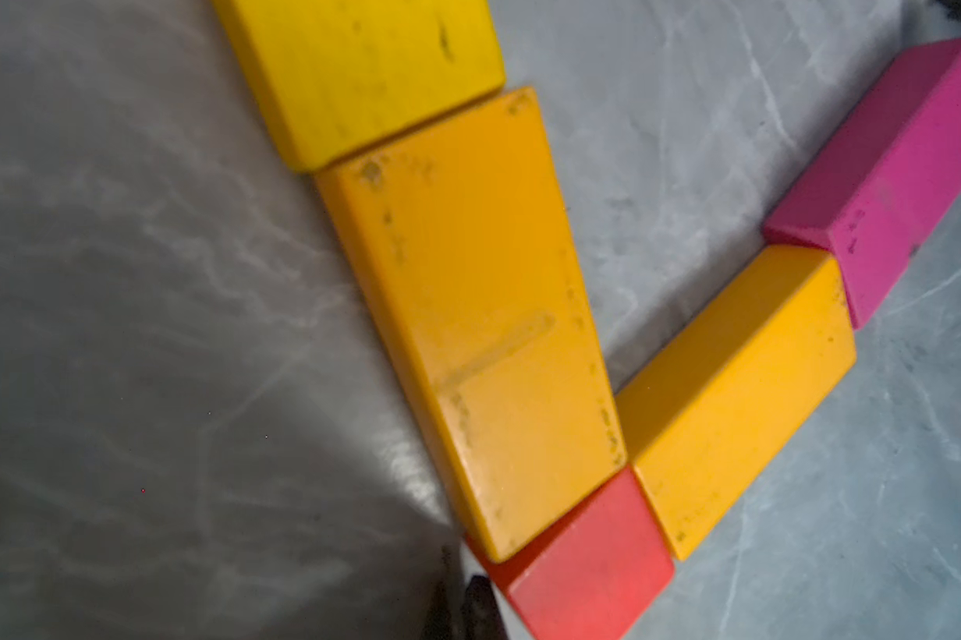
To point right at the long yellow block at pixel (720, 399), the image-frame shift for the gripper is up.
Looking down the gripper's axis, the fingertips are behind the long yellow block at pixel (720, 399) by 2 centimetres.
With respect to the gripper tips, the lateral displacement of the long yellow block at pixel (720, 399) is 5 centimetres to the right.
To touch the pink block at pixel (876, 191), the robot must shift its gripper 9 centimetres to the right, 6 centimetres up and 5 centimetres forward.
